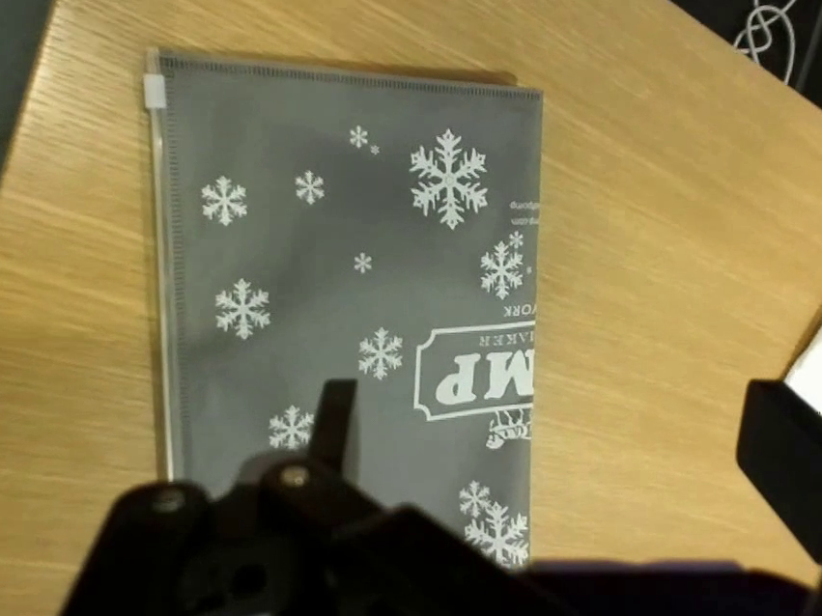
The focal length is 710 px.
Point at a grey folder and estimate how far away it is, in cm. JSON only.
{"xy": [346, 181], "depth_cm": 29.9}
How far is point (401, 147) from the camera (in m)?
0.308
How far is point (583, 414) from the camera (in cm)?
40.2
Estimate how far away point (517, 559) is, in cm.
37.0
